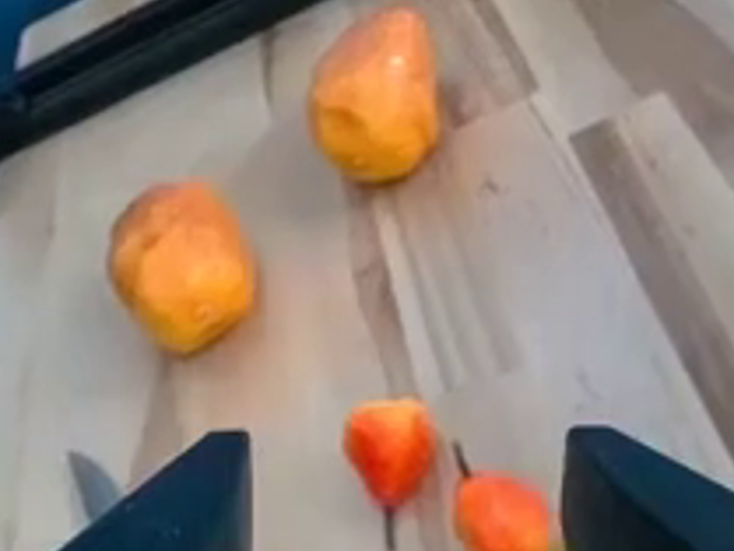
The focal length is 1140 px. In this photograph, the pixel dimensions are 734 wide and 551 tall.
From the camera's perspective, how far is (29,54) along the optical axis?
2.687ft

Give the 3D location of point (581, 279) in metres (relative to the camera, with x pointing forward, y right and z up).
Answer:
(0.423, 0.078, -0.001)

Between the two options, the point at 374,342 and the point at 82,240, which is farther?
the point at 82,240

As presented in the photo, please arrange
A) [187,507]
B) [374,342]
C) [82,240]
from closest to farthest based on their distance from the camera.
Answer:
[187,507] → [374,342] → [82,240]

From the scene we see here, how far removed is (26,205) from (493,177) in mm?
303

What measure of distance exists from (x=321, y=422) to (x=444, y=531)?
0.077 meters

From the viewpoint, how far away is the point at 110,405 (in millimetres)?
486

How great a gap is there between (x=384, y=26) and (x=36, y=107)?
280mm

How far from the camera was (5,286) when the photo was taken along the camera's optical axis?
59.6 cm

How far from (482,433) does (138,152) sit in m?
0.325

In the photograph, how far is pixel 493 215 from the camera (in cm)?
46.7

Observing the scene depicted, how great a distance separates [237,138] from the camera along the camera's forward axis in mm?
604

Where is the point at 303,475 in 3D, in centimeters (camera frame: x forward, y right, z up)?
(41.0, -2.3, -7.2)

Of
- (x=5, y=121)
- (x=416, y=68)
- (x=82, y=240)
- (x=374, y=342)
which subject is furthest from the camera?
(x=5, y=121)

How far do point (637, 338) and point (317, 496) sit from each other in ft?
0.406

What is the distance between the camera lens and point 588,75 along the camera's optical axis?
1.668ft

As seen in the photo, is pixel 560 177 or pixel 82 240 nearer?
pixel 560 177

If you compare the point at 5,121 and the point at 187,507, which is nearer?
the point at 187,507

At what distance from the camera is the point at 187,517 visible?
8.3 cm

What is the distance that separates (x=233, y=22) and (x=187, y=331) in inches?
10.90

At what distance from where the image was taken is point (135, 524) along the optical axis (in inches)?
3.23

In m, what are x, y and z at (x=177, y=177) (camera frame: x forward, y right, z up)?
(0.600, -0.101, 0.052)

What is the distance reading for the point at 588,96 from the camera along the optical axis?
498 mm
